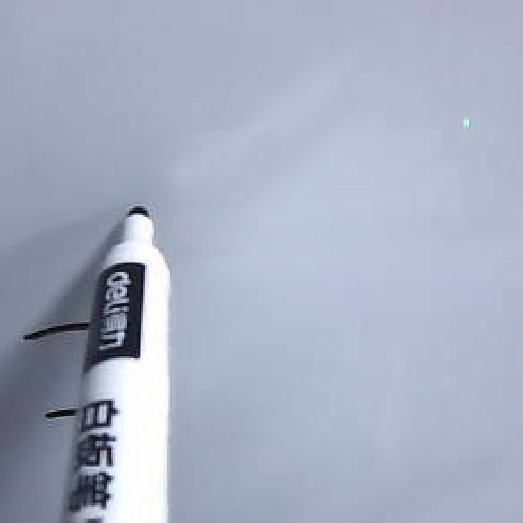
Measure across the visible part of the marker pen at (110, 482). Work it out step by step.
True size ≈ 1.4 cm
Opposite edges: (70, 476), (168, 492)
Size in the image = √((168 − 70)² + (492 − 476)²) = 99 px
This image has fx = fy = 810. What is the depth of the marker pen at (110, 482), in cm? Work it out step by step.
Distance from the camera = focal length × true size / size in the image = 810 × 1.4 / 99 = 11.5 cm
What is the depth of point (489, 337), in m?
0.188
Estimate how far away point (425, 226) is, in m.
0.177
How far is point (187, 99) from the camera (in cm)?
17.4
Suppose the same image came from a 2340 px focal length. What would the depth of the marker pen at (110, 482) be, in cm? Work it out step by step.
Distance from the camera = focal length × true size / size in the image = 2340 × 1.4 / 99 = 33.1 cm
